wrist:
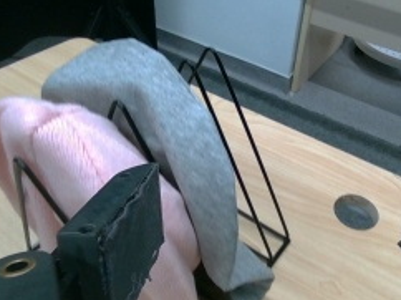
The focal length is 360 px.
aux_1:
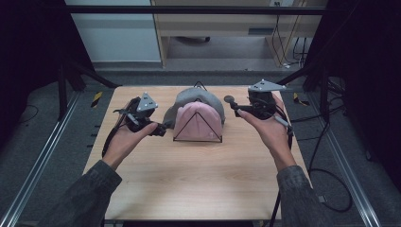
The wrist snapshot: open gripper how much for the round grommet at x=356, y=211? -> 4.9 cm
